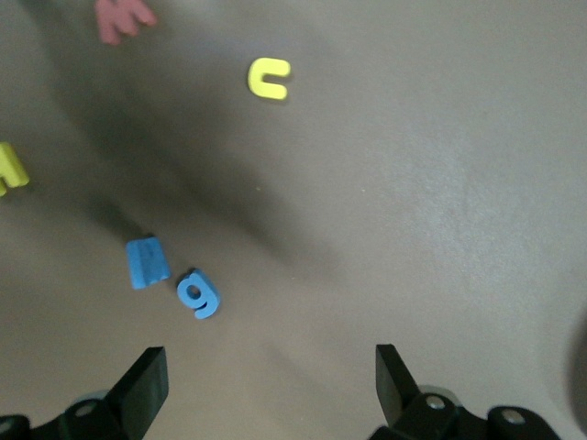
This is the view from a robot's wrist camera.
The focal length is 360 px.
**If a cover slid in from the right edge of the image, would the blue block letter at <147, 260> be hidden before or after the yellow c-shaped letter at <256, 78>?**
After

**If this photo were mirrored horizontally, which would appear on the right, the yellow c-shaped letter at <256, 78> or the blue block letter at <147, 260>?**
The blue block letter

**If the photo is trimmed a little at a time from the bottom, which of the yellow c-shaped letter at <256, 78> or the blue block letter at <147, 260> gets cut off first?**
The blue block letter

